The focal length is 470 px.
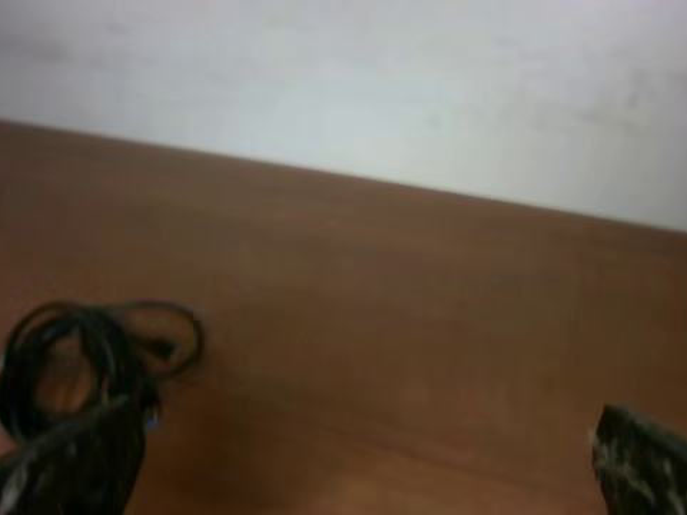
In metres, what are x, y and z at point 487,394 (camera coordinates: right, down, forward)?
(0.123, 0.117, 0.390)

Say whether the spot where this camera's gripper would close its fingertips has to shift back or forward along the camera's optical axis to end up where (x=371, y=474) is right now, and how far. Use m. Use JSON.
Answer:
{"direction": "forward", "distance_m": 0.242}

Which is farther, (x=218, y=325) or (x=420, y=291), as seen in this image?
(x=420, y=291)

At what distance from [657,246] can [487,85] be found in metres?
0.29

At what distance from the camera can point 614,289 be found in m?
0.49

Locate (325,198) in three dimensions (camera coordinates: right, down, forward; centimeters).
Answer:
(-2.3, -8.2, 64.3)

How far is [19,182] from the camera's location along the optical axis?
0.67m

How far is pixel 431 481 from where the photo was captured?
13.05 inches

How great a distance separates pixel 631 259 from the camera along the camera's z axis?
53.7cm

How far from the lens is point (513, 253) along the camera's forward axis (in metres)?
0.54

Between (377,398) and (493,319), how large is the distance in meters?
0.15

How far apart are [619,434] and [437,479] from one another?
279 millimetres

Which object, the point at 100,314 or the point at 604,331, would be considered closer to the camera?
the point at 100,314

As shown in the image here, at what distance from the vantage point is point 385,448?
35.2cm

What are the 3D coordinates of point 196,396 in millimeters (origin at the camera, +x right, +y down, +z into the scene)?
(-120, 115, 390)

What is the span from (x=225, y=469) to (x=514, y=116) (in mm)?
503

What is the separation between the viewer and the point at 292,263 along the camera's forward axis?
528 mm

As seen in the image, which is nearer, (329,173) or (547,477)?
(547,477)

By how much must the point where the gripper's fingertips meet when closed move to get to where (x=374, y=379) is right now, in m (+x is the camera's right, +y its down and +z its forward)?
(0.021, 0.071, 0.307)

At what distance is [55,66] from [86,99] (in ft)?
0.20

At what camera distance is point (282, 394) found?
392 millimetres

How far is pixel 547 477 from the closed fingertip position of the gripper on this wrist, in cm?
30.5

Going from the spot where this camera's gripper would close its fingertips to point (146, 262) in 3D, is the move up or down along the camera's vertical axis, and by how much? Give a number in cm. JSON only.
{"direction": "up", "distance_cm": 2.9}

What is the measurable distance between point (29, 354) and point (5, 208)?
0.31 m

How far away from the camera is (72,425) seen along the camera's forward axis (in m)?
0.08

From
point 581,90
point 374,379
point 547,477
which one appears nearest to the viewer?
point 547,477

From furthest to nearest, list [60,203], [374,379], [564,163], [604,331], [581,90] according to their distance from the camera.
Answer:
[60,203], [564,163], [581,90], [604,331], [374,379]
